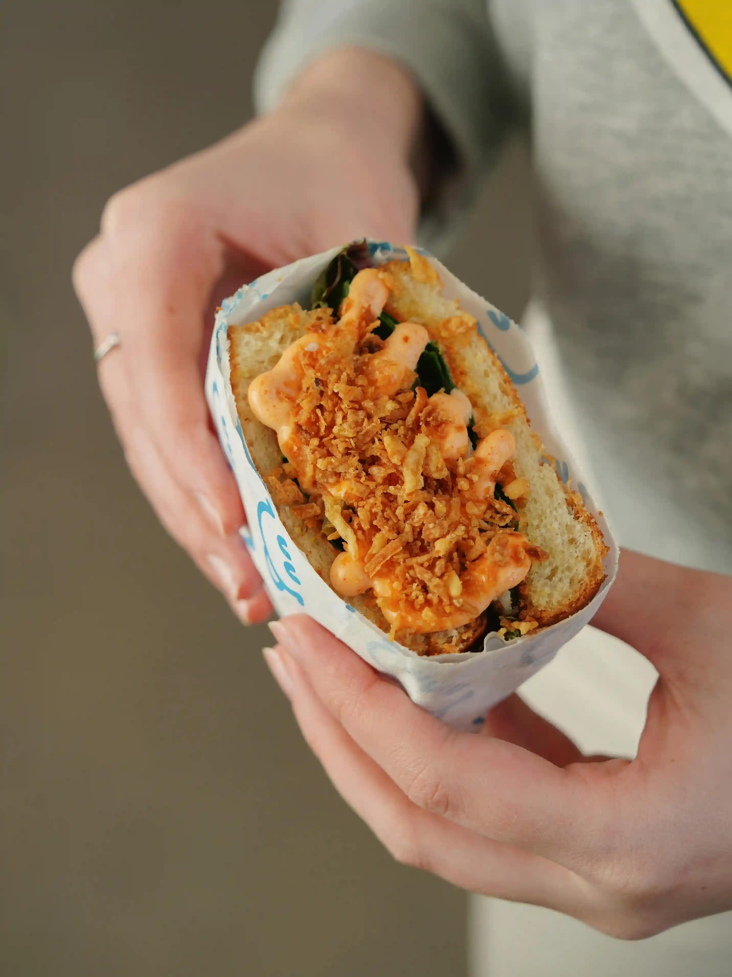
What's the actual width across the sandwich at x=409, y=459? 69 millimeters
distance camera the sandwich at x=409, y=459 285 millimeters
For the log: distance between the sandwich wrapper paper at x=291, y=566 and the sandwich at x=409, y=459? 40 millimeters
